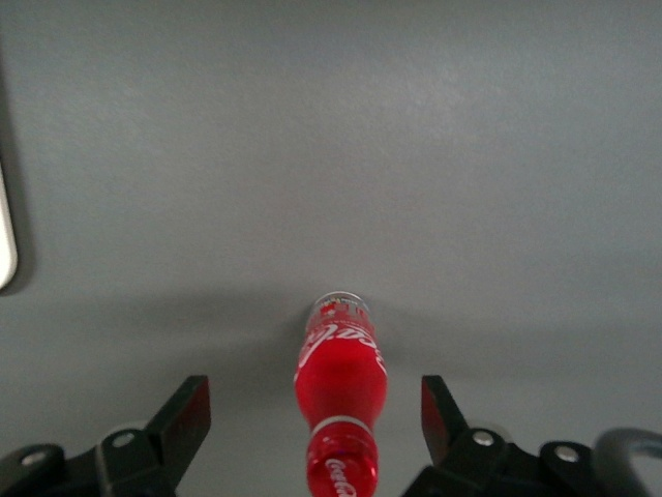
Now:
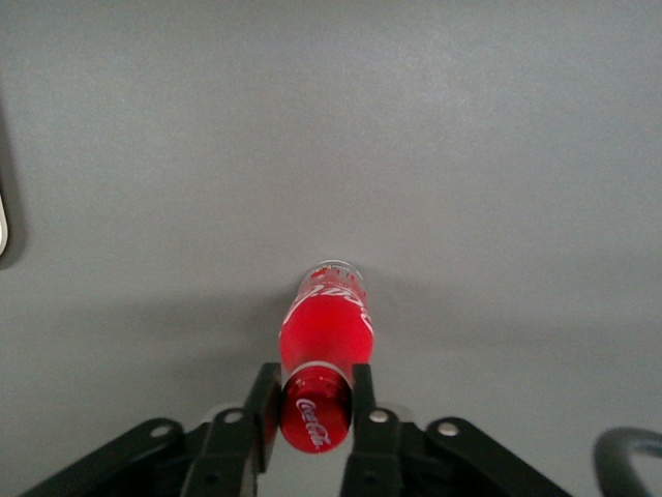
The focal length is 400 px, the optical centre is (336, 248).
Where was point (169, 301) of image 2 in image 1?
[176, 329]
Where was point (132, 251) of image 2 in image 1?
[140, 279]
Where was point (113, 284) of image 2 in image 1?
[120, 311]
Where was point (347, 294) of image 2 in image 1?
[361, 336]
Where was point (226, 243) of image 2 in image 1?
[233, 273]
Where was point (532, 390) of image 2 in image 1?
[534, 420]
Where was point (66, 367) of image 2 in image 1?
[72, 392]
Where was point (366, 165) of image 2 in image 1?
[374, 198]
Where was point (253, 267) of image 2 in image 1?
[261, 297]
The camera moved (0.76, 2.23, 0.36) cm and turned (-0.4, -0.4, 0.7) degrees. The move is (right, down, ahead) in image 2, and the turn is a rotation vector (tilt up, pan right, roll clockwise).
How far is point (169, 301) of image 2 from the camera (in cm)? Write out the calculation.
In image 1: (176, 329)
Lens distortion: small
Corrected for the turn = (176, 329) rotated by (0.4, 0.4, -0.7) degrees = (180, 328)
Shift in y = 328 - 301 = 27 px
Pixels from centre = 328 - 248 = 80 px
Depth = (focal length * move down - pixels from centre * move ahead) / shift = (400 * 2.23 - 80 * 0.36) / 27 = (892 - 28.8) / 27 = 863.2 / 27 = 32.0 cm
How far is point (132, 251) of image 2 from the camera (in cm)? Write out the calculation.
In image 1: (140, 279)
Lens distortion: small
Corrected for the turn = (140, 279) rotated by (0.4, 0.4, -0.7) degrees = (144, 278)
Shift in y = 278 - 251 = 27 px
Pixels from centre = 278 - 248 = 30 px
Depth = (focal length * move down - pixels from centre * move ahead) / shift = (400 * 2.23 - 30 * 0.36) / 27 = (892 - 10.8) / 27 = 881.2 / 27 = 32.6 cm
